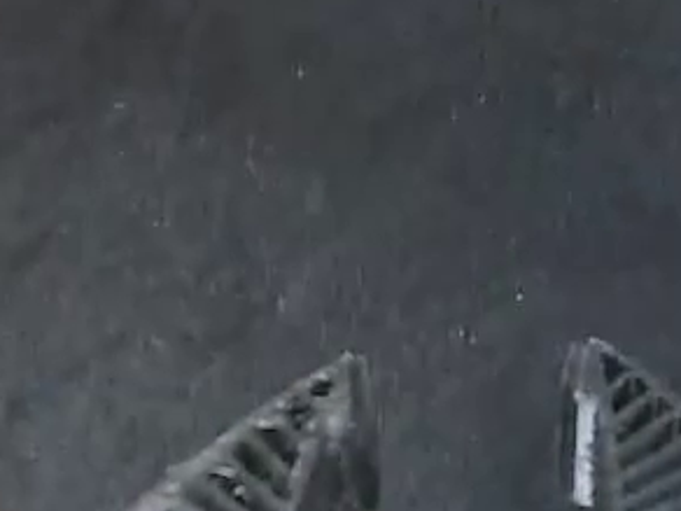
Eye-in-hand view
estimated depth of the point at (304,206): 17.9 cm
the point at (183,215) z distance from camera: 17.7 cm
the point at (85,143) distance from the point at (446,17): 6.6 cm
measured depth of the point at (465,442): 16.7 cm
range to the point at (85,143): 18.0 cm
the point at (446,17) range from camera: 19.0 cm
